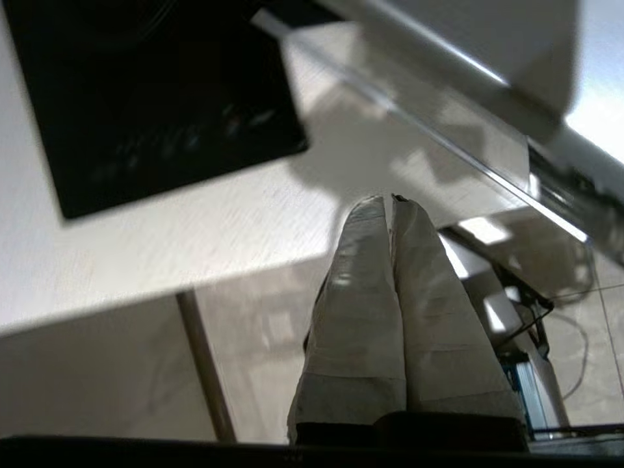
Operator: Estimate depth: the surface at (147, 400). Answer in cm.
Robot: The camera is 115.6 cm from the surface at (147, 400).
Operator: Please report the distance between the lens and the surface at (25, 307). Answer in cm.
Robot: 54.6 cm, roughly.
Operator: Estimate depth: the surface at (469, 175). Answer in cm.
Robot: I'd estimate 33.9 cm.
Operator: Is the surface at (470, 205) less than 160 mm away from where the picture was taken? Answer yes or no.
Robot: No.
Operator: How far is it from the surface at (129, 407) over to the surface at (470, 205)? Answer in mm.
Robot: Best guess: 1067 mm.
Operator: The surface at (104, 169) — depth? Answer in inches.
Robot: 18.5 in.
